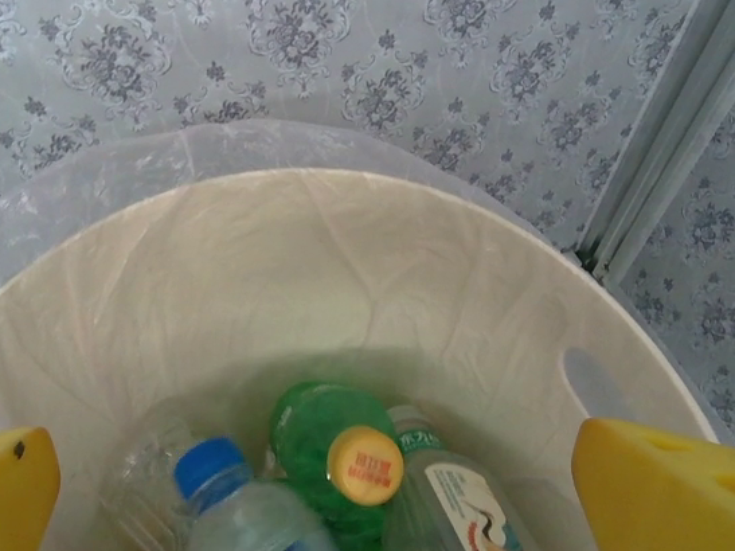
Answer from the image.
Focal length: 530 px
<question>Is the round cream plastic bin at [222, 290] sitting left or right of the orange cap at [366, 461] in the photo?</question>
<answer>Left</answer>
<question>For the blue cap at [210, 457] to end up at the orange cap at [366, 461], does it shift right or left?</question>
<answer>Right</answer>
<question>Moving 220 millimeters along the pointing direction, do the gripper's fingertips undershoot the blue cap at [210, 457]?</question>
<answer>No</answer>
